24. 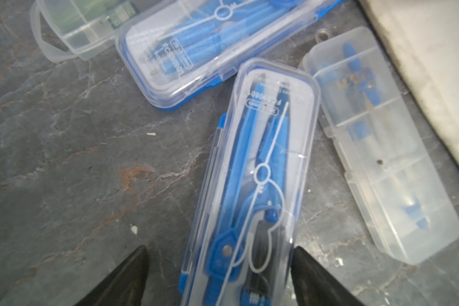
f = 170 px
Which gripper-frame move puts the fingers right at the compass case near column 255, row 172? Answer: right: 1.8 cm, then up: 4.1 cm, then forward: 1.2 cm
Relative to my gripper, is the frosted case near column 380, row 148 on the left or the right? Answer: right
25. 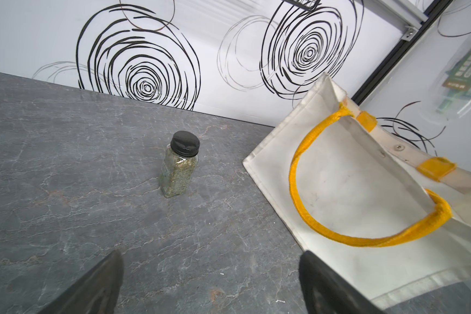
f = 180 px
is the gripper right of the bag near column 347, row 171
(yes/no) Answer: no
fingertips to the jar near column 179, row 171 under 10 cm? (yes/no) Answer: no
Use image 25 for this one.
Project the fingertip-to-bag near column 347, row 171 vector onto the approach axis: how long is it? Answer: 20.0 cm
